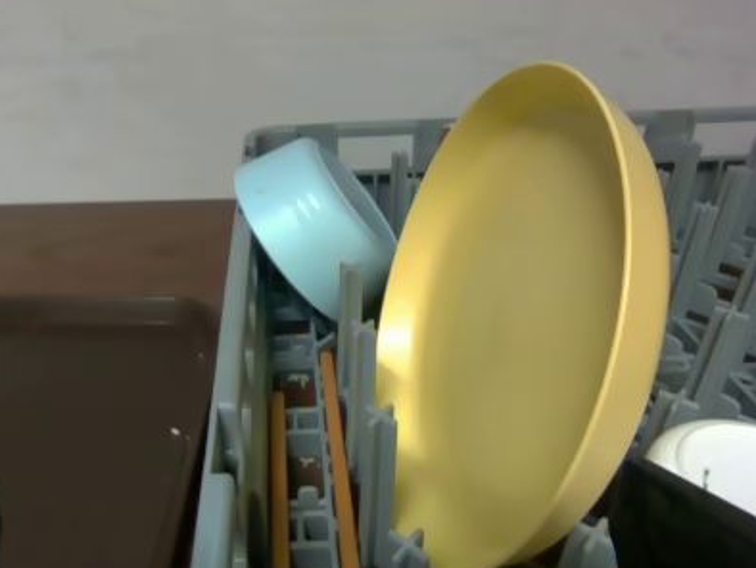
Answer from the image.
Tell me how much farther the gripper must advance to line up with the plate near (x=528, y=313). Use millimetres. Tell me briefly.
Something like 151 millimeters.
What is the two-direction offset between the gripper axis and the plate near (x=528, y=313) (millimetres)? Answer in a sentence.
Move the gripper 94 millimeters right and 40 millimeters down.
